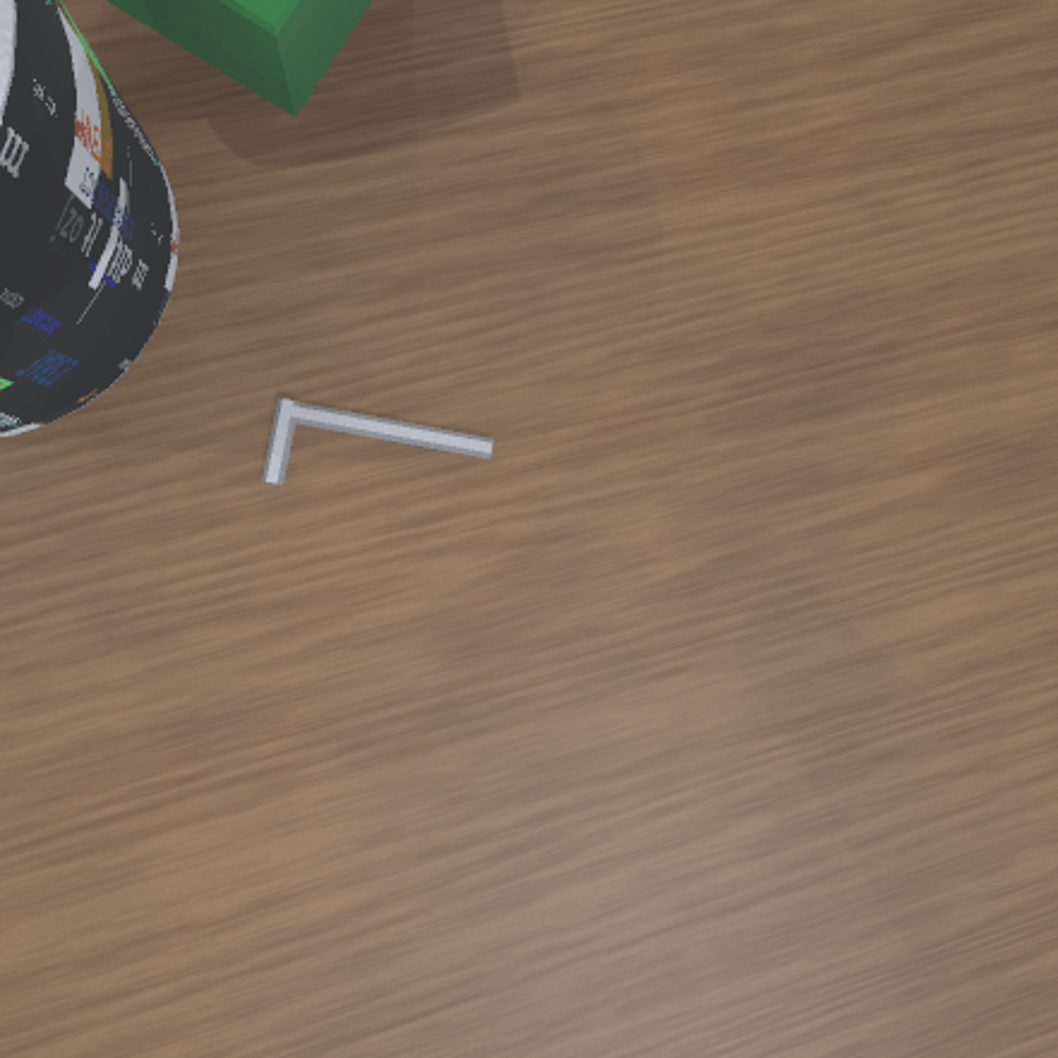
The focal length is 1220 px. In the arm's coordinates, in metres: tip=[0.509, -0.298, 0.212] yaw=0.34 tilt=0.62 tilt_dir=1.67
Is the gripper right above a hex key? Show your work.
Hex key: pixel (358, 425)
Going straight down, the gripper lands at: (423, 554)
Gap right in the picture ≈ -0.012 m
Gap up in the picture ≈ 0.026 m
Picture right, in the arm's axes = (cos(yaw), sin(yaw)) = (cos(0.34), sin(0.34)) = (0.943, 0.333)
Picture up, in the arm's axes = (-sin(yaw), cos(yaw)) = (-0.333, 0.943)
Move = gap right × picture right + gap up × picture up = -0.012 × (0.943, 0.333) + 0.026 × (-0.333, 0.943) = (-0.020, 0.021) m
Target = tip + move = (0.509, -0.298) + (-0.020, 0.021) = (0.489, -0.277) m
Distance to move = √((-0.020)² + 0.021²) = 0.029 m
Lined up (within 0.02 m)? 0.029 ≥ 0.02, so no
